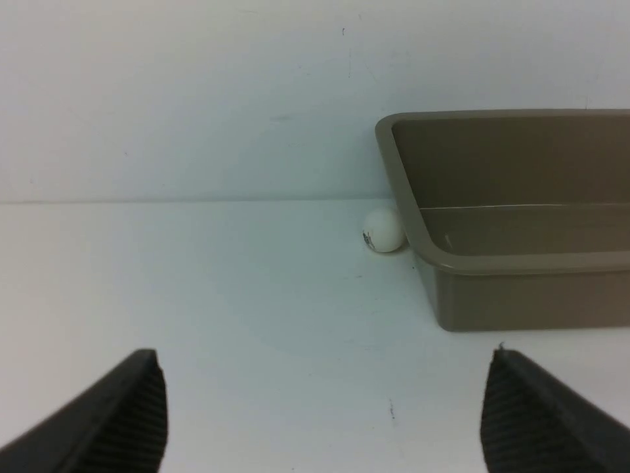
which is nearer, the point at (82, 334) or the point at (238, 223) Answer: The point at (82, 334)
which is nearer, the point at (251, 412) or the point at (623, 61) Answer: The point at (251, 412)
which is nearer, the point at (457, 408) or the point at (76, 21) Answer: The point at (457, 408)
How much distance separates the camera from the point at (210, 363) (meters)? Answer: ~0.427 m
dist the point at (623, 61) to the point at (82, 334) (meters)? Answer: ~0.520 m
